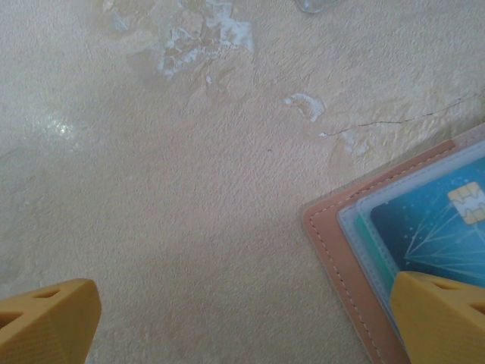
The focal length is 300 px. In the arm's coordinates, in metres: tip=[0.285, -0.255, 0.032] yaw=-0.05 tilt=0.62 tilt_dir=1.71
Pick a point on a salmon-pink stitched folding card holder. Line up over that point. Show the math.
Salmon-pink stitched folding card holder: pixel (333, 246)
Where the gripper would land: (247, 278)
Error right in the picture: about 0.031 m
Error up in the picture: about 0.012 m
Picture right, in the arm's axes = (cos(yaw), sin(yaw)) = (cos(-0.05), sin(-0.05)) = (0.999, -0.050)
Picture up, in the arm's axes = (-sin(yaw), cos(yaw)) = (0.050, 0.999)
Move = error right * picture right + error up * picture up = 0.031 * (0.999, -0.050) + 0.012 * (0.050, 0.999) = (0.032, 0.010) m
New position = tip + move = (0.285, -0.255) + (0.032, 0.010) = (0.317, -0.245) m
Length of the move = sqrt(0.032^2 + 0.010^2) = 0.034 m
Already lined up (within 0.02 m)? 0.034 >= 0.02, so no
